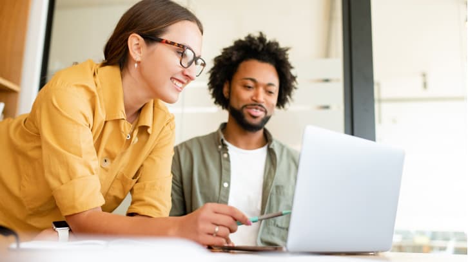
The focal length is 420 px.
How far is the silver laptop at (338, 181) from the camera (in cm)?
89.3
